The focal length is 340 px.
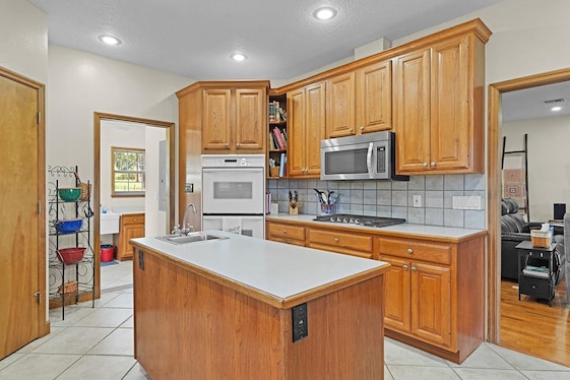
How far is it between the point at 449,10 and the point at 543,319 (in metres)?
2.95

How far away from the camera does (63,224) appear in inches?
126

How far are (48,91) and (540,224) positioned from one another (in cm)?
762

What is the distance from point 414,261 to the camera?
260 cm

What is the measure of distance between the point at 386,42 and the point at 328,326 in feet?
9.83

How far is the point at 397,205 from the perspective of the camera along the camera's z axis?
343 centimetres

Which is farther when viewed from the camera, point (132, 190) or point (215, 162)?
point (132, 190)

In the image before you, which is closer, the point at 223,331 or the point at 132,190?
the point at 223,331

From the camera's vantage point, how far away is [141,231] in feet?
18.5

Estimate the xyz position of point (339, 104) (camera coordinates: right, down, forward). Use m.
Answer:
(0.56, -0.88, 3.50)

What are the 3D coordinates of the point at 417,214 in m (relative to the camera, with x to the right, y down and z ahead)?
(1.26, 0.24, 3.27)

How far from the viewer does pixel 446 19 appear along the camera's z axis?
3013 mm

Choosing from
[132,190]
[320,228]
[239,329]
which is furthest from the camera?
[132,190]

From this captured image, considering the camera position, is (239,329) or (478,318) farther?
(478,318)

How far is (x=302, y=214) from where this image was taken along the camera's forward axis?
14.0 feet

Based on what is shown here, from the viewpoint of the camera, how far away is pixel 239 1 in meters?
2.67

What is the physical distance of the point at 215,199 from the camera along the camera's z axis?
13.1ft

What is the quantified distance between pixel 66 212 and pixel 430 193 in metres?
3.70

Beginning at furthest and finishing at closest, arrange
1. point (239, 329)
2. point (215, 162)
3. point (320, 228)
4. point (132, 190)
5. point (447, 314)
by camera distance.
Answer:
point (132, 190), point (215, 162), point (320, 228), point (447, 314), point (239, 329)

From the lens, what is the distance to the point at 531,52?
2616mm

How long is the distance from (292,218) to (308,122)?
1112mm

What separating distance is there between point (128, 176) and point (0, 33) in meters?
4.07

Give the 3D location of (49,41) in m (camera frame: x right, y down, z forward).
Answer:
(-2.39, -1.50, 3.33)
